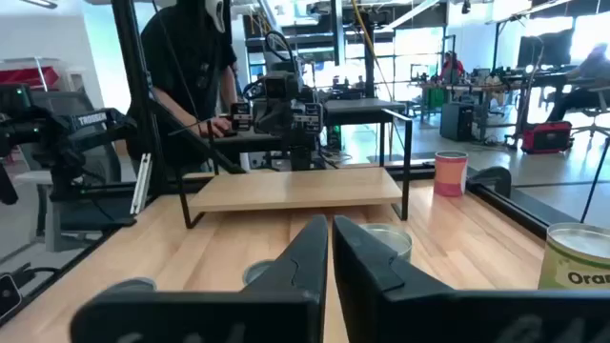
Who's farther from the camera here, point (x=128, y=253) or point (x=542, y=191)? point (x=542, y=191)
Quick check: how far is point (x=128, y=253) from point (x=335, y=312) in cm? 35.6 cm
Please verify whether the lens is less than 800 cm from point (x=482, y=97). yes
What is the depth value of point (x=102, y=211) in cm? 66.5 cm
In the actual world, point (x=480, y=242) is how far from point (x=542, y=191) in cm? 301.5 cm
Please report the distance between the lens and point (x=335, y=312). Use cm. 34.9 cm
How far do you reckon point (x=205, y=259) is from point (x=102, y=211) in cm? 34.7 cm
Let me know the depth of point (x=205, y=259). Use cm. 47.3 cm
